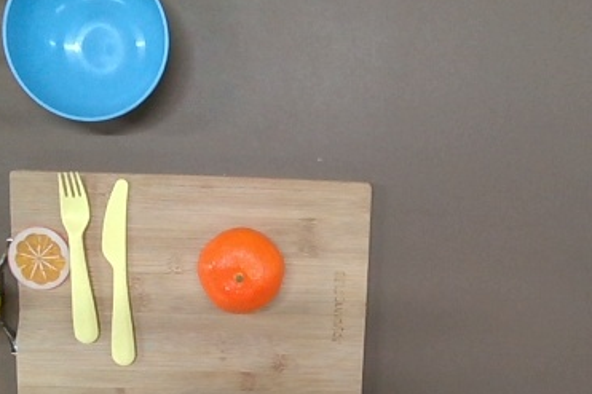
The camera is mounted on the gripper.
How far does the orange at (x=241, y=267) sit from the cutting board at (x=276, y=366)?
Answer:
0.123 m
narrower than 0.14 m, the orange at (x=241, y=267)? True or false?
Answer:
True
